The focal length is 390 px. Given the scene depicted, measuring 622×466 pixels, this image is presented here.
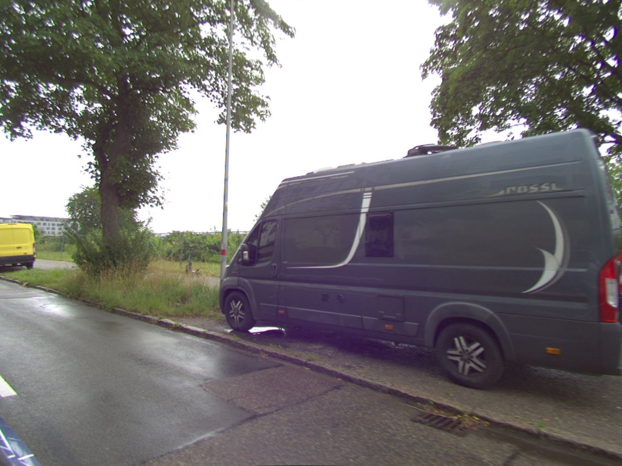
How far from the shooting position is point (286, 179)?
6.28m

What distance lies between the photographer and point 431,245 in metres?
4.57

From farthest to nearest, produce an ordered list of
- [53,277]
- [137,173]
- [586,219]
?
[53,277], [137,173], [586,219]

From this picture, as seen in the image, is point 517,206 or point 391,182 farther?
point 391,182

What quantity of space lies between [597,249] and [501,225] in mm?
857

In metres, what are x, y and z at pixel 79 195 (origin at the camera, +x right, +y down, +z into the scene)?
(-40.11, -6.22, 66.23)

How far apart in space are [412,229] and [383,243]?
1.56ft

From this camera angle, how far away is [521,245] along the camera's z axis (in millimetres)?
4093

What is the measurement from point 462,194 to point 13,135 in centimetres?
1411

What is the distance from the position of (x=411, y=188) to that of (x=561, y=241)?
1656 mm

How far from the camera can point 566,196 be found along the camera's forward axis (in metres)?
3.78

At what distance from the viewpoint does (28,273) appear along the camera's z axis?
16142mm

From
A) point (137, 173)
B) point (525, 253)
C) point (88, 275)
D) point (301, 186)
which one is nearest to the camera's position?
point (525, 253)

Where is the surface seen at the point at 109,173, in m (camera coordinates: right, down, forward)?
(-6.36, -1.81, 12.04)

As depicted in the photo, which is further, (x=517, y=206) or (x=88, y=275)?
(x=88, y=275)

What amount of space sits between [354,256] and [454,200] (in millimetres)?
1467

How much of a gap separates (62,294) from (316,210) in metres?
9.21

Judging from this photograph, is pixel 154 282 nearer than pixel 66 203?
Yes

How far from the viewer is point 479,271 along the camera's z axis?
4.23 metres

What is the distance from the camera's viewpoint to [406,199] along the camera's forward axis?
4812 millimetres

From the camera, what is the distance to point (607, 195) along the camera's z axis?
11.7 feet

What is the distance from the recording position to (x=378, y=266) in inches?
197

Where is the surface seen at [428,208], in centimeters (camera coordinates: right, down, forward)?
(139, -28, 465)
